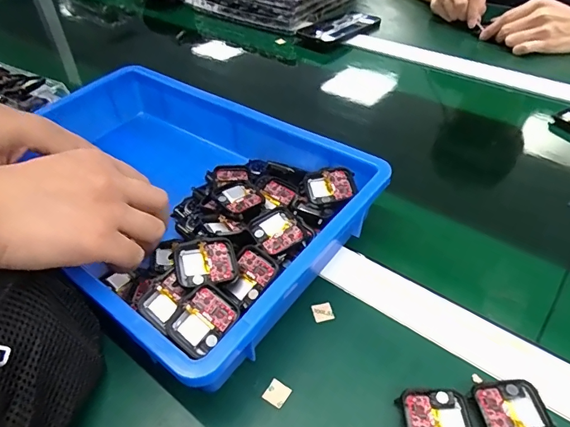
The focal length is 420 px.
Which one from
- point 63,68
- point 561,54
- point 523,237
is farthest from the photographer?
point 63,68

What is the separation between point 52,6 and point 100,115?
1191mm

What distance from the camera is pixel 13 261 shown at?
0.24m

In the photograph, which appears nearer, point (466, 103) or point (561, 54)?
point (561, 54)

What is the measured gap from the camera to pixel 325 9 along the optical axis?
821 millimetres

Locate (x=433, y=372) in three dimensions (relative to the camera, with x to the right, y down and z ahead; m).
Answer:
(0.106, 0.114, 0.305)

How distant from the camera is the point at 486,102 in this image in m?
1.07

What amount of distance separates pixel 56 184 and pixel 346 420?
9.77 inches

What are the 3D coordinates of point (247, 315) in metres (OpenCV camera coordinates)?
(-0.025, 0.067, 0.276)

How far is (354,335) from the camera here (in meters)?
0.33

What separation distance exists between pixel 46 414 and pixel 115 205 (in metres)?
0.14

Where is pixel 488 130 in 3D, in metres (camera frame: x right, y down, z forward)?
(0.459, -0.189, 0.967)

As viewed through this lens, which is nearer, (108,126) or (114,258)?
(114,258)

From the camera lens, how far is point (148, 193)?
12.42 inches

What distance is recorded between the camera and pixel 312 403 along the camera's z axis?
0.975 ft

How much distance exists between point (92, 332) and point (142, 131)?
319 millimetres

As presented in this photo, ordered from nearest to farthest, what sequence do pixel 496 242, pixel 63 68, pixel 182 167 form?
pixel 496 242
pixel 182 167
pixel 63 68

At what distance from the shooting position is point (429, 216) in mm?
430

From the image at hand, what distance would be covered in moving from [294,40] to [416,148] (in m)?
0.60

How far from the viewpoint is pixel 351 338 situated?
1.091 ft

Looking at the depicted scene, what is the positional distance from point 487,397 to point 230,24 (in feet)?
2.60

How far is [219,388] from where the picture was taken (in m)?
0.30

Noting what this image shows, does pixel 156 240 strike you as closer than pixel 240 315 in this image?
No
